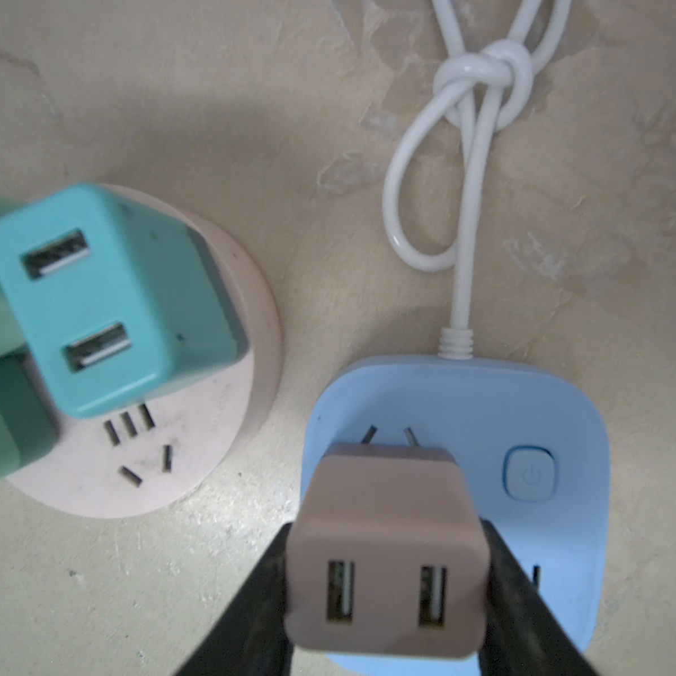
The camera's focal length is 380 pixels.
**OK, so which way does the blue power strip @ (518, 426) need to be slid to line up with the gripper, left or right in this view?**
left

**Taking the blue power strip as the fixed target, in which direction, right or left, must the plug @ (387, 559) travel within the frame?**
right

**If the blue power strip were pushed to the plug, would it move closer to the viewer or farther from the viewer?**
closer

